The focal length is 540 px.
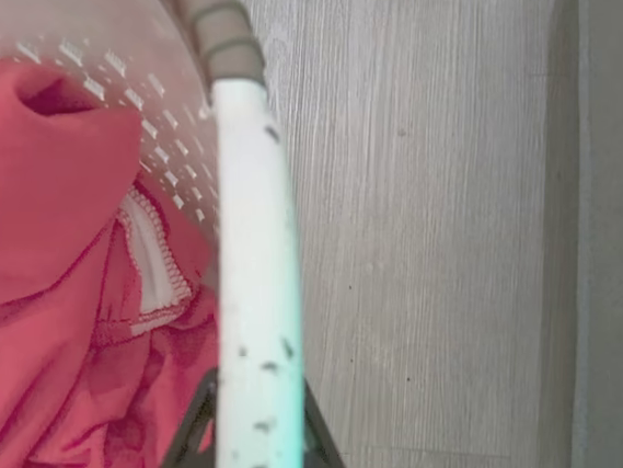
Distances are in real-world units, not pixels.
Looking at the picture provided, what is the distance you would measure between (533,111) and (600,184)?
22.6 centimetres

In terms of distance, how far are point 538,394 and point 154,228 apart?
1.236 feet

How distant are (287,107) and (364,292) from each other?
179 mm

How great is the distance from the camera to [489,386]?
449 millimetres

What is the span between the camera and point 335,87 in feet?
1.665

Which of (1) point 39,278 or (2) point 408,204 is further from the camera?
(2) point 408,204

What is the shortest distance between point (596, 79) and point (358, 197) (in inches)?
8.46

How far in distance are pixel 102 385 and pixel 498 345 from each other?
1.177 ft

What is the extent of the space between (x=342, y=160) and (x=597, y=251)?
0.246 metres

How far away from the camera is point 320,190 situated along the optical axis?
48.7 centimetres

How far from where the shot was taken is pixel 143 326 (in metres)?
0.186

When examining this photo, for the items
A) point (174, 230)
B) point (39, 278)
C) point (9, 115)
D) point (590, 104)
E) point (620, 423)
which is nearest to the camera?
point (9, 115)

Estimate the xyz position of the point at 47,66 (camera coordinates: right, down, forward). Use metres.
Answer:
(-0.078, -0.049, 0.157)

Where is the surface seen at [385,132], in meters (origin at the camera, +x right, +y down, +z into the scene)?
(0.063, -0.088, 0.498)

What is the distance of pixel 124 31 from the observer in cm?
14.0

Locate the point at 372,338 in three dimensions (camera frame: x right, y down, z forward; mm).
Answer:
(51, 88, 459)

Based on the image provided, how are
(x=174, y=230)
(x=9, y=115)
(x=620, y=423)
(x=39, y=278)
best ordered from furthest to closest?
(x=620, y=423) → (x=174, y=230) → (x=39, y=278) → (x=9, y=115)

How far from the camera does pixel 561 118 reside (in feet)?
1.630

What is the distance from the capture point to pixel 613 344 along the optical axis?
269 millimetres

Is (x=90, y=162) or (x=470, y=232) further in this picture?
(x=470, y=232)

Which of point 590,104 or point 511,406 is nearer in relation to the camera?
point 590,104

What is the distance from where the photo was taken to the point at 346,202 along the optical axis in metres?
0.485

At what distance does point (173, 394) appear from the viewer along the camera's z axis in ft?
0.626
